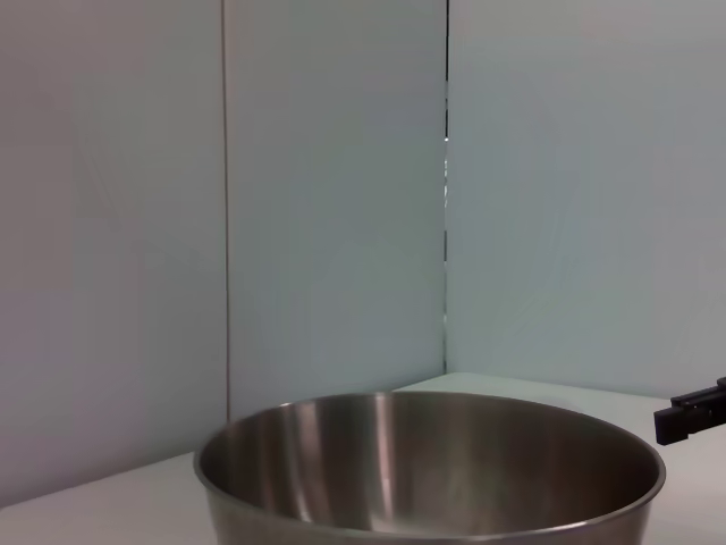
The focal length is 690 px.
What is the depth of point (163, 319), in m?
0.61
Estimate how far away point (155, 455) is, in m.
0.61
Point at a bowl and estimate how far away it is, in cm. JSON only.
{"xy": [431, 471], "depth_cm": 42.7}
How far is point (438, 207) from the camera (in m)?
0.95
